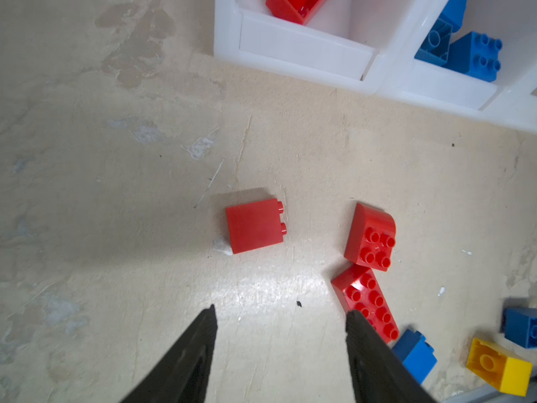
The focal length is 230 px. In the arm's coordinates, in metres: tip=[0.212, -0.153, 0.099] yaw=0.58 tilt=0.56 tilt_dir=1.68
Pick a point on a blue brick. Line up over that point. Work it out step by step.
Blue brick: pixel (531, 325)
Spot straight below the gripper: (250, 268)
Error right in the picture ≈ 0.295 m
Error up in the picture ≈ -0.075 m
Picture right, in the arm's axes = (cos(yaw), sin(yaw)) = (cos(0.58), sin(0.58)) = (0.836, 0.548)
Picture up, in the arm's axes = (-sin(yaw), cos(yaw)) = (-0.548, 0.836)
Move = error right · picture right + error up · picture up = 0.295 · (0.836, 0.548) + (-0.075) · (-0.548, 0.836) = (0.288, 0.099) m
Target = tip + move = (0.212, -0.153) + (0.288, 0.099) = (0.500, -0.054) m
Length of the move = √(0.288² + 0.099²) = 0.305 m
Already lined up (within 0.02 m)? 0.305 ≥ 0.02, so no
